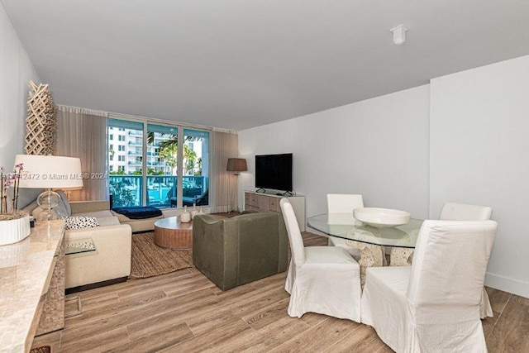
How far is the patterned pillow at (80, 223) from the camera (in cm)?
249.2
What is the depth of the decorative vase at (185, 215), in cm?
393.8
